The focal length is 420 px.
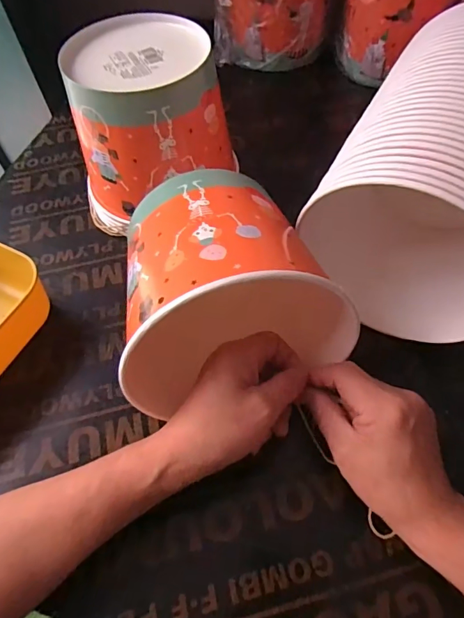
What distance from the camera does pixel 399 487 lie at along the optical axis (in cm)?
26.4

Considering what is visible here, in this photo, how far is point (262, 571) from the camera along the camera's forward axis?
29.7 centimetres

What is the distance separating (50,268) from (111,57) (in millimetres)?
210

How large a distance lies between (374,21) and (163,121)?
1.167 feet

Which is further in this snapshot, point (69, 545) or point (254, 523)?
point (254, 523)

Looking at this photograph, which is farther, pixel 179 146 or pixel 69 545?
pixel 179 146

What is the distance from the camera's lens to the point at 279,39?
0.58m

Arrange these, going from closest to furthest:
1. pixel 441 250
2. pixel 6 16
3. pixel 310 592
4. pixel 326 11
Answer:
pixel 310 592
pixel 441 250
pixel 6 16
pixel 326 11

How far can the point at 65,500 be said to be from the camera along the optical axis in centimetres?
26.5

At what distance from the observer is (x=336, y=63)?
2.015 feet

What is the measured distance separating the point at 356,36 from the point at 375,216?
0.34m

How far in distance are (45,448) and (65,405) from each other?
0.120 ft

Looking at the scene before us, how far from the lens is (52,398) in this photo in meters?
0.37

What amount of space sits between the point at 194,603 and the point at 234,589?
0.092 ft

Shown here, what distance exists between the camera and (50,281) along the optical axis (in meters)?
0.43

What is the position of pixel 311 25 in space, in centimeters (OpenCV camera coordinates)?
(11.1, -39.5, 57.9)

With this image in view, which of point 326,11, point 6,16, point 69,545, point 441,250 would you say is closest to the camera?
point 69,545

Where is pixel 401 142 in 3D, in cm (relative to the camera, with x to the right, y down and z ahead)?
(11.4, -11.2, 28.1)

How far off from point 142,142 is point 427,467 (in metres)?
0.33

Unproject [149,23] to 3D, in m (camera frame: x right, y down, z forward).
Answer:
(-0.078, -0.270, 0.396)

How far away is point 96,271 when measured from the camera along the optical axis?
1.448 ft

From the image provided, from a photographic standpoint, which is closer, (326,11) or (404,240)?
(404,240)

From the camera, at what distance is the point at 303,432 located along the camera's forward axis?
1.105 feet
